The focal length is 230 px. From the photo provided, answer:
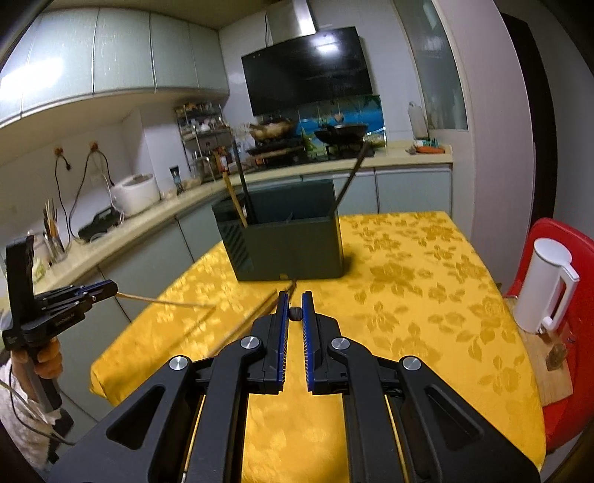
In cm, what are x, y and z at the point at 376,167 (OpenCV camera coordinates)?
(37.7, -35.7, 97.6)

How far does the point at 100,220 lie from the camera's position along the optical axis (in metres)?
0.818

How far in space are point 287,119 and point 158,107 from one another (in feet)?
2.871

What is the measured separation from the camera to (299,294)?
1.235ft

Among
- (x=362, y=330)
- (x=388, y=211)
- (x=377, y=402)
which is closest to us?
(x=377, y=402)

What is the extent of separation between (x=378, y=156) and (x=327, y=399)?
105.7cm

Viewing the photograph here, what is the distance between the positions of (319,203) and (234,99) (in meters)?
1.682

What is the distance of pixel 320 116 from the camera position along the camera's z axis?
1.432m

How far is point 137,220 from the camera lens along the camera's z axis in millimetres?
840

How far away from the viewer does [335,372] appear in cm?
6.4

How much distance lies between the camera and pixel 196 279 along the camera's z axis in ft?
1.613

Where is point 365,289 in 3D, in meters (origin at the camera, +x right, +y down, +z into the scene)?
(0.113, 0.073, 0.351)

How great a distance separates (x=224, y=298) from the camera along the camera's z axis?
0.404 m

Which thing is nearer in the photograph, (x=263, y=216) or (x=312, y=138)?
(x=263, y=216)

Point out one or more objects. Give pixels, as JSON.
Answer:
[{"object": "dark chopstick", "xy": [296, 314]}, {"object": "white kettle", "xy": [545, 285]}, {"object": "red chair", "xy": [582, 259]}]

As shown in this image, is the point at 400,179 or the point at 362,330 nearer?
the point at 362,330

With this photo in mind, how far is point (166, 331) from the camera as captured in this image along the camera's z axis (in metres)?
0.337

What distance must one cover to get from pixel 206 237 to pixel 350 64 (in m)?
1.358
